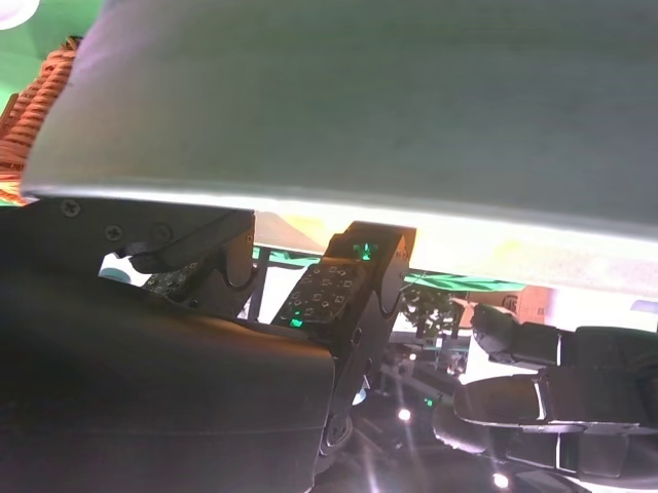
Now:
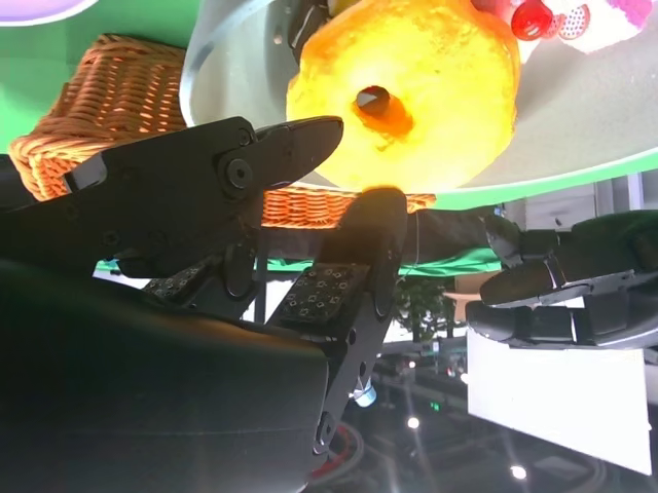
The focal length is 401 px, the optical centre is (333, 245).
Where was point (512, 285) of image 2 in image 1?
[491, 397]
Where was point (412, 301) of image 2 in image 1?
[421, 297]
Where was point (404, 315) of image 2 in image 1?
[411, 309]
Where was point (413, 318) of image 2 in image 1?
[420, 314]
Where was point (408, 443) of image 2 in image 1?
[397, 433]
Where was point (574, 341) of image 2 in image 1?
[556, 467]
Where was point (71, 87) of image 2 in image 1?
[20, 99]
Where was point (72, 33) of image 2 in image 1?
[32, 32]
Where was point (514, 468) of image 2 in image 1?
[497, 476]
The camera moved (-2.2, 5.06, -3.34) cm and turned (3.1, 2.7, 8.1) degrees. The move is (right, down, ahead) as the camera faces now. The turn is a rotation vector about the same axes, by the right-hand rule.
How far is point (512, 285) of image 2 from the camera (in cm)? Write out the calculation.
In image 1: (491, 397)
Lens distortion: small
Without the rotation = (491, 397) rotated by (-3.1, -2.7, -8.1) degrees = (494, 396)
Parallax in y = 396 - 285 = 111 px
Pixels from centre = 396 - 245 = 151 px
Depth = (focal length * move down - pixels from centre * move ahead) / parallax = (401 * 5.06 - 151 * (-3.34)) / 111 = (2029.06 - (-504.34)) / 111 = 2533.4 / 111 = 22.8 cm
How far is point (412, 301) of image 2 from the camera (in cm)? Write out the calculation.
In image 1: (421, 297)
Lens distortion: small
Without the rotation = (421, 297) rotated by (-3.1, -2.7, -8.1) degrees = (410, 307)
Parallax in y = 307 - 301 = 6 px, too small to triangulate
Depth by eye ~ 418.5 cm
